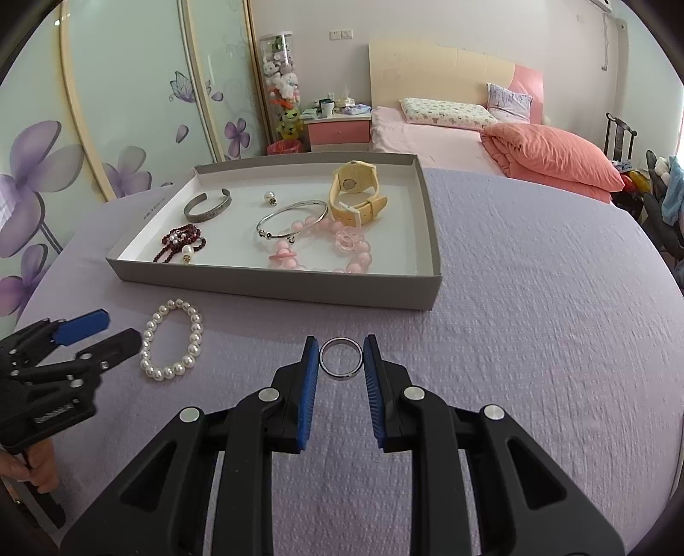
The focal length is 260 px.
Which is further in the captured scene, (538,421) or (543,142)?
(543,142)

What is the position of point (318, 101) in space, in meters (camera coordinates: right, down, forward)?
(-0.173, -1.367, 1.710)

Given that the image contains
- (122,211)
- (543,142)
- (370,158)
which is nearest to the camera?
(370,158)

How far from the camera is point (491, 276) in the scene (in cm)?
19.5

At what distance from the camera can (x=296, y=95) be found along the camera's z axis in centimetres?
163.4

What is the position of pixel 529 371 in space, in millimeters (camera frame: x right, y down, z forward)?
(126, 63, 136)

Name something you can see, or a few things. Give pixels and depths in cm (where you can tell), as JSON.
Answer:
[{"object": "grey tray", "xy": [274, 285], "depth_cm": 17.8}, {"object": "yellow watch", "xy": [355, 193], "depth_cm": 28.7}, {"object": "silver ring", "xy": [341, 358]}, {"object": "white pearl bracelet", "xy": [171, 342]}, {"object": "purple cloth", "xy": [535, 321], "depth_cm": 16.1}]

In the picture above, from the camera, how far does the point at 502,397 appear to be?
129 millimetres

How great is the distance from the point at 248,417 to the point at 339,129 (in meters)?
1.92

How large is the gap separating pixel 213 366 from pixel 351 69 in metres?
2.17

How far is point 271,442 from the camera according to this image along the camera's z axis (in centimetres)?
6.5

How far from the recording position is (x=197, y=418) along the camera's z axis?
0.206ft

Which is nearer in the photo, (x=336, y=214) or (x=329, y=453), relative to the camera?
(x=329, y=453)

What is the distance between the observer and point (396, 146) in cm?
117.1

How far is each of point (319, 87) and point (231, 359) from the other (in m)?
2.18

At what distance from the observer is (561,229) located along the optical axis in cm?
23.4

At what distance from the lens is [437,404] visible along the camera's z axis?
70 millimetres

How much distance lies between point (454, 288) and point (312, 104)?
2.15 meters
